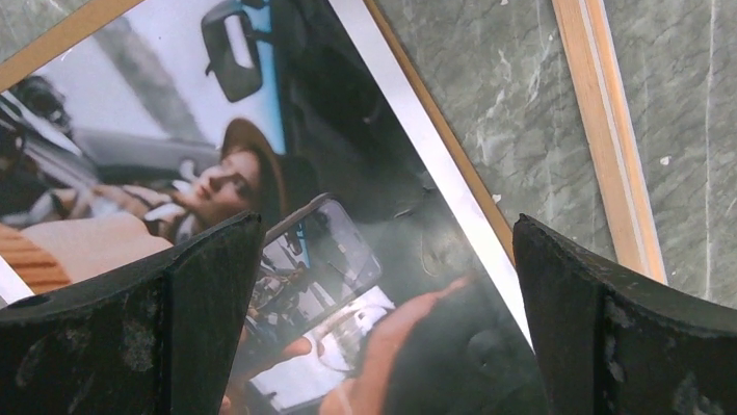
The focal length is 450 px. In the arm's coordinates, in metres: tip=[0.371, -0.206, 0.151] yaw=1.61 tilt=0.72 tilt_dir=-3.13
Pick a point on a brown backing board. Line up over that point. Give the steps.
Brown backing board: pixel (21, 67)
Going straight down, the gripper lands at: (390, 161)
Gap right in the image ≈ -0.220 m
Gap up in the image ≈ 0.056 m
Image right, in the arm's axes = (cos(yaw), sin(yaw)) = (cos(1.61), sin(1.61)) = (-0.039, 0.999)
Image up, in the arm's axes = (-sin(yaw), cos(yaw)) = (-0.999, -0.039)
Move = gap right × image right + gap up × image up = -0.220 × (-0.039, 0.999) + 0.056 × (-0.999, -0.039) = (-0.047, -0.222) m
Goal = tip + move = (0.371, -0.206) + (-0.047, -0.222) = (0.324, -0.428) m
Distance to move = √((-0.047)² + (-0.222)²) = 0.227 m
Lined up to begin with (within 0.02 m)? 0.227 ≥ 0.02, so no
